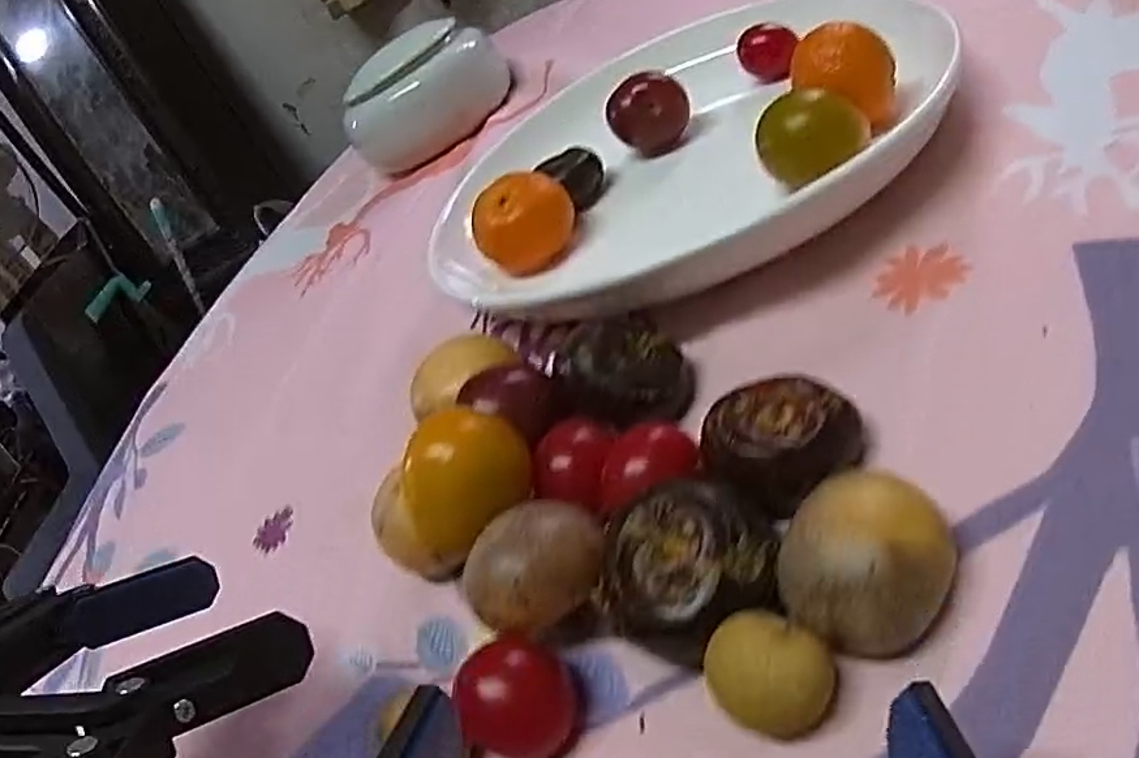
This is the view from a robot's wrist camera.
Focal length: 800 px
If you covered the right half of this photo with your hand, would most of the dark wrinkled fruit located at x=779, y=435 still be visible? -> No
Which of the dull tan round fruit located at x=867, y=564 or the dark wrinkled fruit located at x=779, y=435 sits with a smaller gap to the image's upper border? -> The dark wrinkled fruit
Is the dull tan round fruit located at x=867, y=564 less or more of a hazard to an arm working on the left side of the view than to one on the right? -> Less
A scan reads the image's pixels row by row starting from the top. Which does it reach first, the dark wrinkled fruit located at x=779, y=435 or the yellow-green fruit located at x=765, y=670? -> The dark wrinkled fruit
